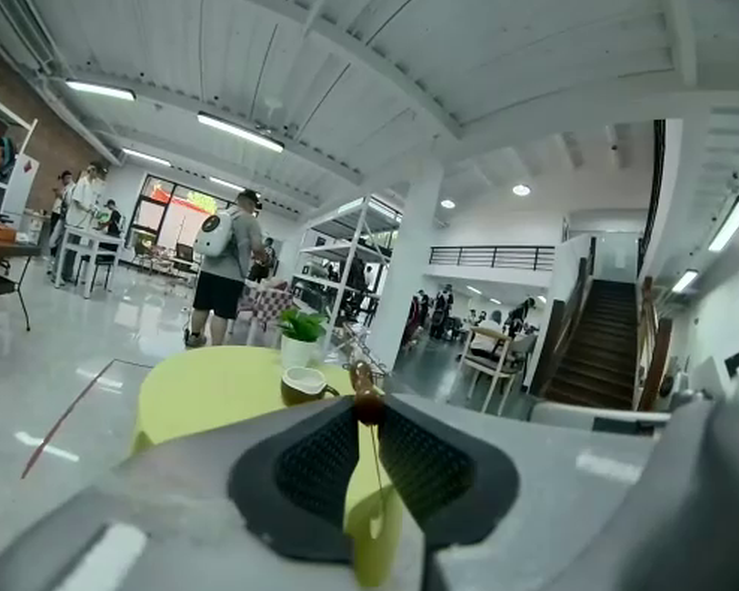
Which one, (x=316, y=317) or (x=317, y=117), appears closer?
(x=316, y=317)

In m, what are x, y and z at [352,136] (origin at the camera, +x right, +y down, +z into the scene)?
(-0.199, -1.959, 2.403)

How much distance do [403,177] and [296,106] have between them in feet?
4.947

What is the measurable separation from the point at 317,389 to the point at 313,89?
263.3 centimetres

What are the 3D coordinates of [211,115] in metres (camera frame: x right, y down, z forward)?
(-1.840, -2.087, 1.829)

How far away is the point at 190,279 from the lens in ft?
14.881

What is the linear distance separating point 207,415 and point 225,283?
1.780 meters

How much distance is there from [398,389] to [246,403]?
1716 millimetres

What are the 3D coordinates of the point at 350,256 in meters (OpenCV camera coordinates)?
(-0.169, -0.353, 2.017)

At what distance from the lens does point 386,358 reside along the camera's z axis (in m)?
2.145

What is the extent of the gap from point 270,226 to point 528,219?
6554 mm

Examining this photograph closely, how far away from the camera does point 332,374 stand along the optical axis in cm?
68.2

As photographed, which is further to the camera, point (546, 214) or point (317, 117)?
point (546, 214)

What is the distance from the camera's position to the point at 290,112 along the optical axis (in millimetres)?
2108

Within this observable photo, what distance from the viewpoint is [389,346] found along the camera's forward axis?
214.7cm

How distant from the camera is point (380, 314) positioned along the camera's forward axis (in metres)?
2.168

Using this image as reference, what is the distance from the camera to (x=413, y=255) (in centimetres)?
213.6

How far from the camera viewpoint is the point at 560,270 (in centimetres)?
245.7

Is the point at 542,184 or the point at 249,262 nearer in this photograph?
the point at 249,262

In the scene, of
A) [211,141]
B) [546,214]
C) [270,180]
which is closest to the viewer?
[211,141]

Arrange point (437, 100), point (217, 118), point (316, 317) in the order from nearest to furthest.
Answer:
1. point (316, 317)
2. point (437, 100)
3. point (217, 118)

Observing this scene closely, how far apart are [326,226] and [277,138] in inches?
57.53

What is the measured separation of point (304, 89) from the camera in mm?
1717
